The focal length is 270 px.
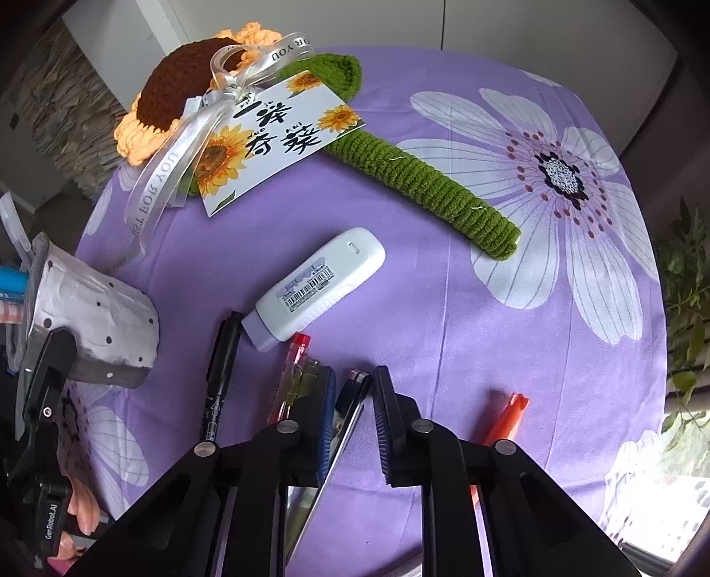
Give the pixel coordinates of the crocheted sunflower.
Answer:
(187, 88)

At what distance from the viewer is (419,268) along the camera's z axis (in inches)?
5.47

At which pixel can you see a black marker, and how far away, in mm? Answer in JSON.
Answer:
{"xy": [220, 377], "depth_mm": 126}

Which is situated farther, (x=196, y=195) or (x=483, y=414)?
(x=196, y=195)

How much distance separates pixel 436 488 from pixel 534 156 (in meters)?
0.222

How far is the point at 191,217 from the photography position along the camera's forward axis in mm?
166

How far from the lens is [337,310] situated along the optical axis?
137mm

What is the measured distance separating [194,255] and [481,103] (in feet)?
0.864

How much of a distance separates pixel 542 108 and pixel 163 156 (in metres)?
0.329

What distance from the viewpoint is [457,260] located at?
0.138 m

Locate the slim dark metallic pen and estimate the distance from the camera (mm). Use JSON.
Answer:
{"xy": [343, 426], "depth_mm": 114}

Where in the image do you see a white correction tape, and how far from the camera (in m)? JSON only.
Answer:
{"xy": [316, 288], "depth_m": 0.124}

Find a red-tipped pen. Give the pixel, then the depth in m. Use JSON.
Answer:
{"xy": [288, 377], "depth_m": 0.124}

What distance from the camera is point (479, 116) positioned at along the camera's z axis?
0.169 meters

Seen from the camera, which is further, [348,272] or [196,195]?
[196,195]

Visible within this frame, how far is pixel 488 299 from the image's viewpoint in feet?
0.428

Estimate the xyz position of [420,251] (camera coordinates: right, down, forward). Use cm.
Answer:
(3.6, -2.8, 14.2)

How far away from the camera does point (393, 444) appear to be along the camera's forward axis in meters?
0.071

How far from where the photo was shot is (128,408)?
0.132 metres

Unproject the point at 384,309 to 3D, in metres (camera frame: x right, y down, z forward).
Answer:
(0.015, 0.003, 0.135)

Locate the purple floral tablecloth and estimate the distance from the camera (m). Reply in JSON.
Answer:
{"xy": [444, 319], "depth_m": 0.130}

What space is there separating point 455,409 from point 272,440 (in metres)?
0.088
